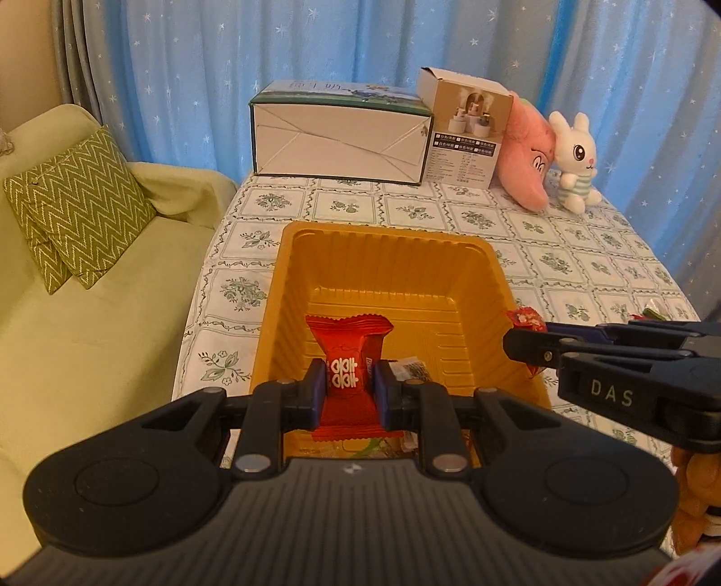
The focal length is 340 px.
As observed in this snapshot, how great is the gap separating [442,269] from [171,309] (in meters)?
0.675

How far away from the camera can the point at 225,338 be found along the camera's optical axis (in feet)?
0.985

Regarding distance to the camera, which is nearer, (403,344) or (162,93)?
(403,344)

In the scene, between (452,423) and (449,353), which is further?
(449,353)

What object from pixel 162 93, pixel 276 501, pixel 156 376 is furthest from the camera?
pixel 162 93

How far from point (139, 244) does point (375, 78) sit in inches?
32.83

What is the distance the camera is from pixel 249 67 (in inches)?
29.51

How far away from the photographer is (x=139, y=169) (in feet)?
2.962

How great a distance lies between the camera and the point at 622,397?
0.294 feet

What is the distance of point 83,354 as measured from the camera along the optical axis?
1.983 ft

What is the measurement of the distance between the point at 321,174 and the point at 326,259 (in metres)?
0.235

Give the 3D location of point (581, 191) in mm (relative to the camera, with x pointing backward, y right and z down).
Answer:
(-514, 439, -177)

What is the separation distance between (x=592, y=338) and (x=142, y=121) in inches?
51.46

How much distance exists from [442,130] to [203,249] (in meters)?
0.720

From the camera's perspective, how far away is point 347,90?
0.512 meters

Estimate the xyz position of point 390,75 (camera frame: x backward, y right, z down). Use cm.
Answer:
(-73.1, 9.8, -53.2)

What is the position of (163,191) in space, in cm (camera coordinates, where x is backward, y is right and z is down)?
(-92.5, -59.9, -29.8)

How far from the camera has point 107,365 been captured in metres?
0.604

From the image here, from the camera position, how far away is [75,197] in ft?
2.242

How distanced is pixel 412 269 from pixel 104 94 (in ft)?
4.050

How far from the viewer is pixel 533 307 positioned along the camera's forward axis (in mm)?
368

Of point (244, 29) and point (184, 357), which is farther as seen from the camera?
point (244, 29)

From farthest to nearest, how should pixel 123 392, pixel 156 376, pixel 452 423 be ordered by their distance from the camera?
pixel 156 376
pixel 123 392
pixel 452 423
